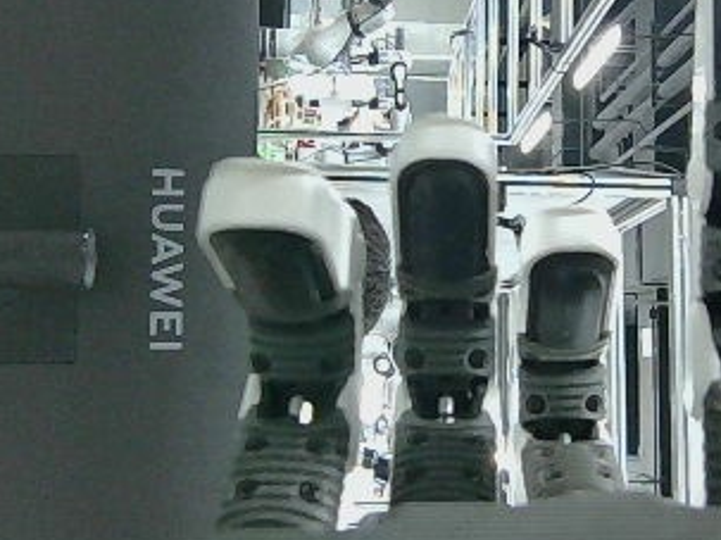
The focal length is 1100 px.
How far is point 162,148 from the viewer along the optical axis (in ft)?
2.153

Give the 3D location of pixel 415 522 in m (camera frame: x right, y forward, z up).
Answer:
(0.006, 0.130, -0.029)

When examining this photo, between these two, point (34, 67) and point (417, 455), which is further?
point (34, 67)

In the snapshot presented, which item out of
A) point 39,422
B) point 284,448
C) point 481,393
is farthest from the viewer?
point 39,422

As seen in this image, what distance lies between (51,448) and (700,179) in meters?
0.548

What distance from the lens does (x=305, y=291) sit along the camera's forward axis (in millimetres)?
169

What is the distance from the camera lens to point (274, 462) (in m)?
0.179

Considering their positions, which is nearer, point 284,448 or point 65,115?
point 284,448

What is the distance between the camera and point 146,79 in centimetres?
65.9

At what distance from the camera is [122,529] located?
0.648 m

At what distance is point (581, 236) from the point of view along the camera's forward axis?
0.660 ft

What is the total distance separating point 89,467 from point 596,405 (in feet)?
1.586

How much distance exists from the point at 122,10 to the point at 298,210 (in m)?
0.539

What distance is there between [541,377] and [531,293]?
0.019m

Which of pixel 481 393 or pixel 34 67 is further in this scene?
pixel 34 67

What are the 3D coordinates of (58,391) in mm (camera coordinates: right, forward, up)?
(-171, 653, -69)

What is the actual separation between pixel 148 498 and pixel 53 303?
0.124 meters

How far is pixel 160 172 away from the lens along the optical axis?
65.6 centimetres

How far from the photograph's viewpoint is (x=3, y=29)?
662 millimetres

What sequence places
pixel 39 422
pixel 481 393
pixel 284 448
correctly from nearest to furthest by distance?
pixel 284 448 → pixel 481 393 → pixel 39 422

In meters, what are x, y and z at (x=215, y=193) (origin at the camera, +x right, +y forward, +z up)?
(-0.021, 0.163, 0.011)

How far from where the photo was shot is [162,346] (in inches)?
25.67

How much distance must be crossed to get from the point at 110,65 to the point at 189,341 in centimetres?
16.8
